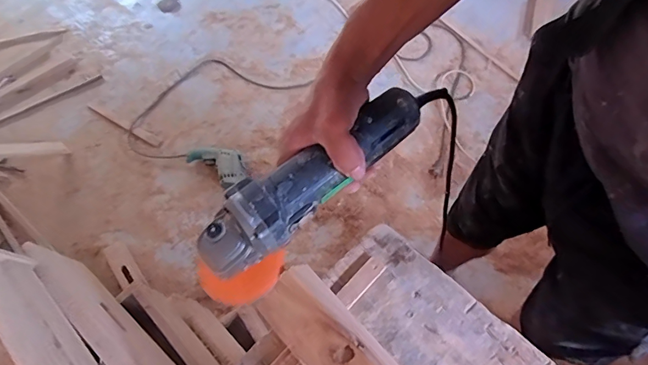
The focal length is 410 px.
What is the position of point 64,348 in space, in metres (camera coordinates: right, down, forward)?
(-0.337, 0.215, 0.510)

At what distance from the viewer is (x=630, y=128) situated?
0.31m

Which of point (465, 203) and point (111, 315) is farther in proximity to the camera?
point (465, 203)

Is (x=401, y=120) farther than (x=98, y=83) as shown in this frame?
No

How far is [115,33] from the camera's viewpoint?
1.70m

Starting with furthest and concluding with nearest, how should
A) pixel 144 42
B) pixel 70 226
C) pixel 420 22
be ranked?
pixel 144 42
pixel 70 226
pixel 420 22

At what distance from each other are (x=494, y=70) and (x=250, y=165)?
0.96 metres

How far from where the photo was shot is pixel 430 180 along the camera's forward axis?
4.395ft

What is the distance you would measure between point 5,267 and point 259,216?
0.45 meters

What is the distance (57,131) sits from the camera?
146.6cm

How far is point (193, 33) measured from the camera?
1706 mm

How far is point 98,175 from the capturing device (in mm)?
1394

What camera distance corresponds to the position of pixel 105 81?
1.57 m

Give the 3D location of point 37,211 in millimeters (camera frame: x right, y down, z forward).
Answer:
(-973, 99, 1335)

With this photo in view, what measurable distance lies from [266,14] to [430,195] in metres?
1.05

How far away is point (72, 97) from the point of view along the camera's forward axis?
1.55 metres

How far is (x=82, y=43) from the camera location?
167.4cm

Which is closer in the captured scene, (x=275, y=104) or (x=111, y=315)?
(x=111, y=315)

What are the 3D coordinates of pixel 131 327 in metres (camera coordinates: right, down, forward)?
(-0.307, 0.231, 0.630)

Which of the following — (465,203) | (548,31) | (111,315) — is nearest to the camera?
(548,31)

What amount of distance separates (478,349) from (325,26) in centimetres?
143.8

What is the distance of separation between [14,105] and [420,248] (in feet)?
5.20

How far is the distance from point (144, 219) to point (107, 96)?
59.2cm
